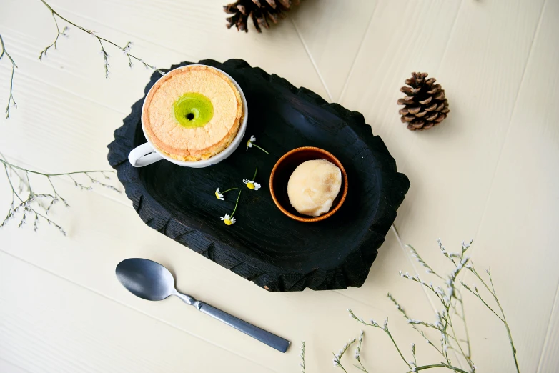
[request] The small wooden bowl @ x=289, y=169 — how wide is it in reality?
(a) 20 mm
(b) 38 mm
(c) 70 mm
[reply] c
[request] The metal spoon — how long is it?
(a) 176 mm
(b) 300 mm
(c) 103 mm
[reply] a
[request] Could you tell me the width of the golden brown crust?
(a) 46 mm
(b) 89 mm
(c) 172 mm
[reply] b
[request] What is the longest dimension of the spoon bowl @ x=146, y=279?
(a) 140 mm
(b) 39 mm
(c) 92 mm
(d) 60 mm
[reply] d
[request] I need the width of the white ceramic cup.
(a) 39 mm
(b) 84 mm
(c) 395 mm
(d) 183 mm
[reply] b
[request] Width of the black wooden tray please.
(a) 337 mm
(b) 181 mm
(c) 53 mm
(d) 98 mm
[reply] b
